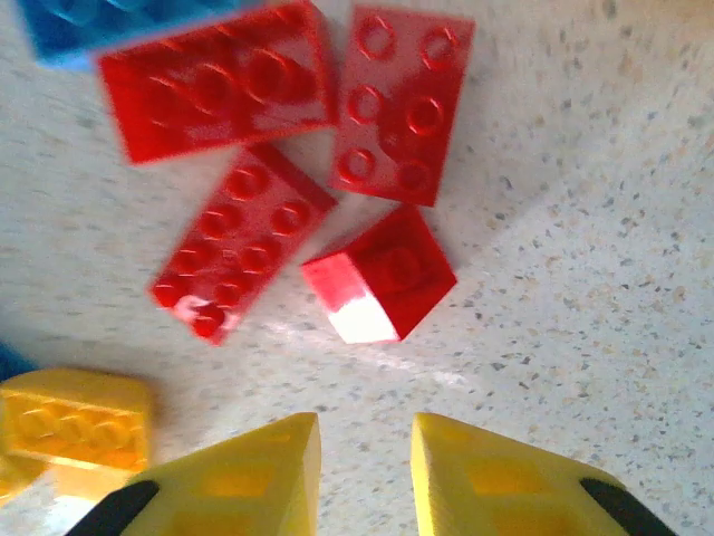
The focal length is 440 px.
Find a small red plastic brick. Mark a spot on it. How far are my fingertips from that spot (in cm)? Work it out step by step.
Where the fingertips would meet: pixel (365, 434), depth: about 9.3 cm
Small red plastic brick: pixel (377, 284), depth: about 12.6 cm
Forward = object depth - fingertip depth = 12.6 - 9.3 = 3.3 cm
Right of the fingertips: about 0.4 cm
Down from the fingertips: about -3.1 cm
Total distance = sqrt(forward^2 + right^2 + down^2) = sqrt(3.3^2 + 0.4^2 + (-3.1)^2) = 4.5 cm
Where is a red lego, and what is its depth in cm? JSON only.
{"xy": [266, 207], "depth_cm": 13.0}
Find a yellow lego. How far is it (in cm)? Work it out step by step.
Position in the image: (85, 419)
Opposite edges: (70, 463), (79, 370)
Span in pixels = sqrt((79 - 70)^2 + (463 - 370)^2) = 93 px
True span: about 3.8 cm
Depth = focal length * true span / span in pixels = 440 * 3.8 / 93 = 18.0 cm
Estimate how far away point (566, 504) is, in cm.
5.7
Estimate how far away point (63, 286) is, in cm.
17.8
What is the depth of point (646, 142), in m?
0.126
